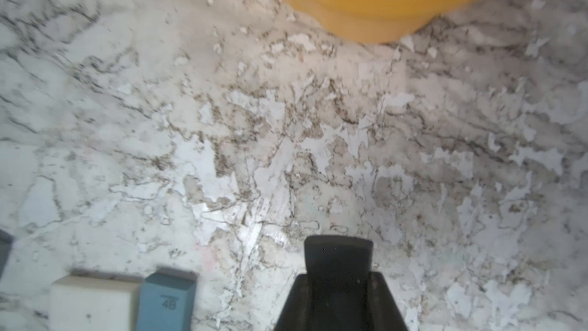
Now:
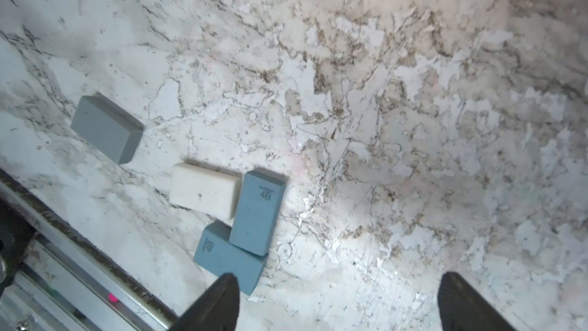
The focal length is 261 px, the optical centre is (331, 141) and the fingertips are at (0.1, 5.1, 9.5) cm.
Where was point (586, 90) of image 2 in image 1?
[490, 145]
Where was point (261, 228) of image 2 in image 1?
out of view
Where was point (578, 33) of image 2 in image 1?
[474, 90]
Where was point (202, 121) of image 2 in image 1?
[87, 222]
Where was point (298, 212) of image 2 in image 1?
[215, 312]
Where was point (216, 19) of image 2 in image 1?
[92, 103]
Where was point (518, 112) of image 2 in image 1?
[430, 173]
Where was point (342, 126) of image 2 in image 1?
[252, 209]
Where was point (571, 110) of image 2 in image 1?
[479, 166]
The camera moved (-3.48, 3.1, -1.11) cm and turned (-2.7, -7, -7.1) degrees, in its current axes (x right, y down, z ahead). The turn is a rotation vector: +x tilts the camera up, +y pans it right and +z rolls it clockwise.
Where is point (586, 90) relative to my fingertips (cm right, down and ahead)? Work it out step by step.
In image 1: (490, 145)
Lens distortion: small
With the camera's turn undone = (490, 145) rotated by (2.7, 7, 7.1) degrees = (536, 156)
Shift in y = 156 − 90 = 66 px
Pixels from centre = 156 − 141 = 15 px
Depth = (focal length × move down − pixels from centre × move ahead) / shift = (261 × 3.1 − 15 × (-1.11)) / 66 = (809.1 − (-16.65)) / 66 = 825.75 / 66 = 12.5 cm
Right of the camera = (x − centre x) × depth / focal length = (586 − 331) × 12.5 / 261 = 12.2 cm
Down from the camera = (y − centre y) × depth / focal length = (90 − 141) × 12.5 / 261 = -2.4 cm
From the fingertips = (right, down, depth) − fingertips = (12.2, -2.4, 12.5) − (0.1, 5.1, 9.5) = (12.1, -7.5, 3.0) cm
Would closing now pinch that exact spot? no
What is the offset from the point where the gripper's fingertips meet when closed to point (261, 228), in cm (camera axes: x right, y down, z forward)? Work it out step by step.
In image 1: out of view, so can't triangulate
Depth by eye ≈ 16.1 cm
Right of the camera ≈ -4.4 cm
Down from the camera ≈ 5.0 cm
From the fingertips = (right, down, depth) − fingertips = (-4.4, 5.0, 16.1) − (0.1, 5.1, 9.5) = (-4.5, -0.1, 6.6) cm
Would closing now pinch that exact spot? no
